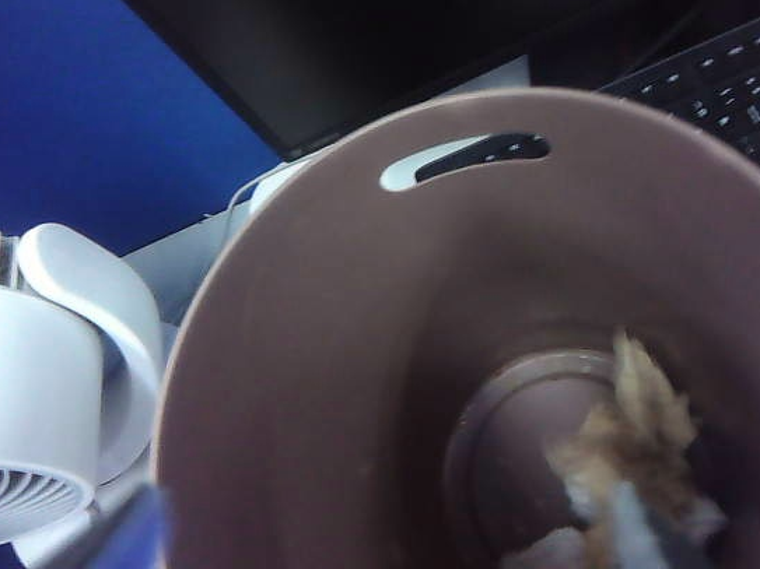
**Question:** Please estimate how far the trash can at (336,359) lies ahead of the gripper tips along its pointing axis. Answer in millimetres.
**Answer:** 160 millimetres

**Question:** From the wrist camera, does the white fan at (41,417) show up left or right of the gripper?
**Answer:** left

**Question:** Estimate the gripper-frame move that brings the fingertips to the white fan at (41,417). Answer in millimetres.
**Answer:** left 211 millimetres, then down 174 millimetres, then forward 187 millimetres

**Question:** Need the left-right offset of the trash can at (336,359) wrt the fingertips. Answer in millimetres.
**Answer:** left 42 millimetres

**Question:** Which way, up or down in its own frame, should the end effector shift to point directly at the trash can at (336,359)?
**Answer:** down

